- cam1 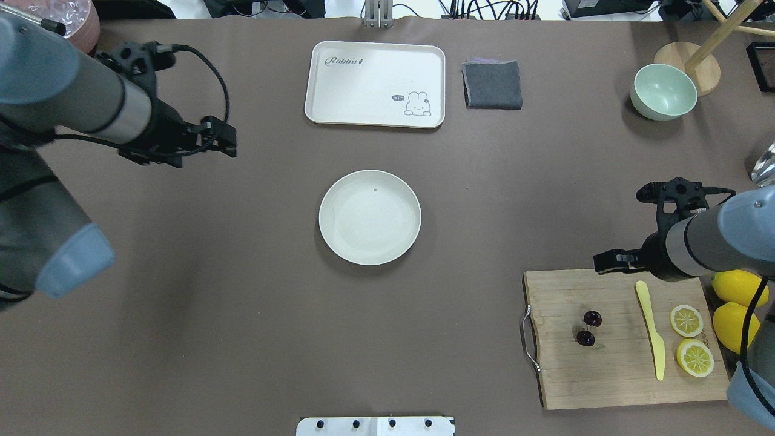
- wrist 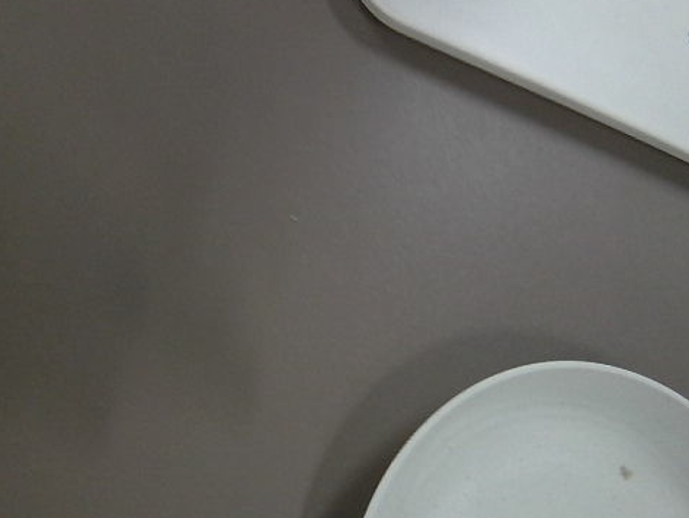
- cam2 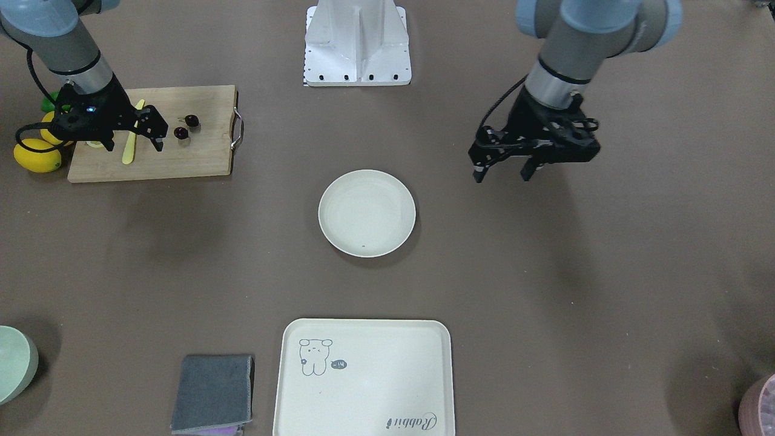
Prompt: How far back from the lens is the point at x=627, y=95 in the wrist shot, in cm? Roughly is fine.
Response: Approx. 38 cm.

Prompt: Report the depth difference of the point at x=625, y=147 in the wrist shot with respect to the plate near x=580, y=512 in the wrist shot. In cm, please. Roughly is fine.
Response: Approx. 6 cm.

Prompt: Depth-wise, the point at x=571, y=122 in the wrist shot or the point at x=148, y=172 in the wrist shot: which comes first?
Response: The point at x=148, y=172 in the wrist shot.

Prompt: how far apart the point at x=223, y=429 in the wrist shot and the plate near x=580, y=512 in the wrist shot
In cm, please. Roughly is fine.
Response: Approx. 17 cm.

